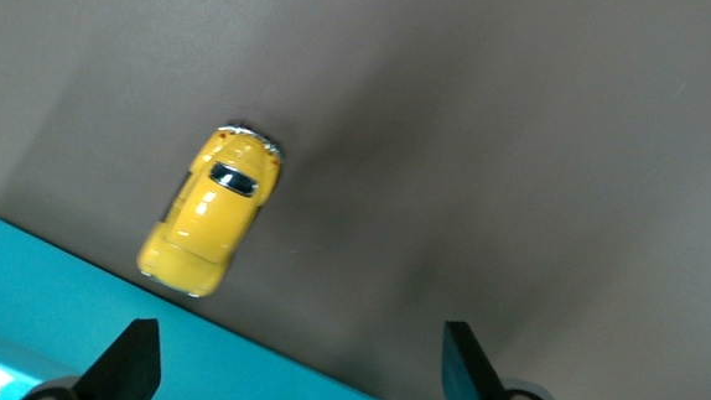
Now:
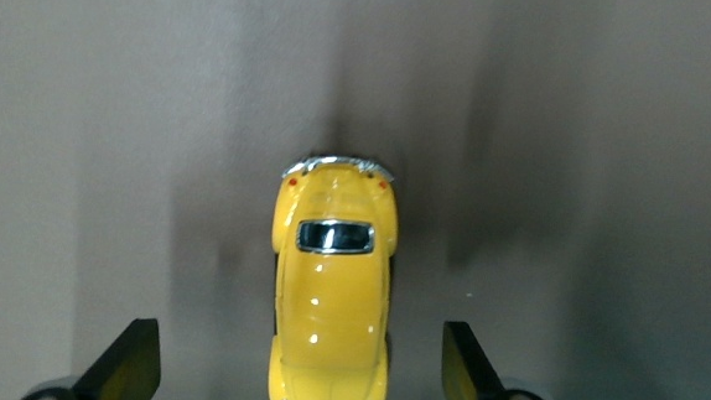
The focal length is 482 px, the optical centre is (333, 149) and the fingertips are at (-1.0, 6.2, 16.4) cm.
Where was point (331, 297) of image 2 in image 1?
[211, 214]
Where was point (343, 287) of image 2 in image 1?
[221, 211]
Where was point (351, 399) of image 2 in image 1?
[191, 279]
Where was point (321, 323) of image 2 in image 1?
[197, 227]
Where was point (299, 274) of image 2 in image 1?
[199, 191]
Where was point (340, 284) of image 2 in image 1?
[220, 208]
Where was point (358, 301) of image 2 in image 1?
[226, 224]
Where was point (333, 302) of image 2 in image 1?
[211, 217]
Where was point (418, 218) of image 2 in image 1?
[288, 192]
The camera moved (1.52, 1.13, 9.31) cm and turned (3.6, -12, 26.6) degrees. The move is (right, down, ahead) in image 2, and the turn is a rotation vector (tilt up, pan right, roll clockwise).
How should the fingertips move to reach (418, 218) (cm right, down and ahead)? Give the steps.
In image 1: (288, 192)
Lens distortion: small
With the camera's turn undone = (288, 192) rotated by (-3.6, 12, -26.6) degrees = (417, 215)
Parallax in y = 215 - 218 = -3 px, too small to triangulate
Depth by eye ≈ 18.8 cm
Right of the camera = (x - centre x) · depth / focal length = (418 - 333) · 18.8 / 482 = 3.3 cm
Down from the camera = (y - centre y) · depth / focal length = (218 - 149) · 18.8 / 482 = 2.7 cm
From the fingertips = (right, down, depth) - fingertips = (3.3, 2.7, 18.8) - (-1.0, 6.2, 16.4) = (4.3, -3.5, 2.4) cm
Would the fingertips close on that exact spot? no
